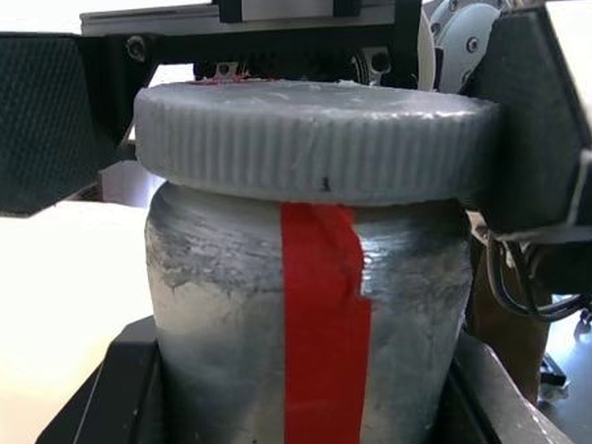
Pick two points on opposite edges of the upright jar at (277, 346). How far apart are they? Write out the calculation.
Real size ≈ 3.9 cm
Edge pixels: (159, 346), (453, 346)
Apparent size = 453 - 159 = 294 px
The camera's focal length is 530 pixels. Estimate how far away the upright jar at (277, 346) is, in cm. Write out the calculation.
Depth = focal length × real size / apparent size = 530 × 3.9 / 294 = 7.0 cm
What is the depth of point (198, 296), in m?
0.063
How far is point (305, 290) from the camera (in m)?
0.058
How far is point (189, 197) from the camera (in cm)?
6.3
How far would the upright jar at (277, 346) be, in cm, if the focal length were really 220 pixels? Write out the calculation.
Depth = focal length × real size / apparent size = 220 × 3.9 / 294 = 2.9 cm
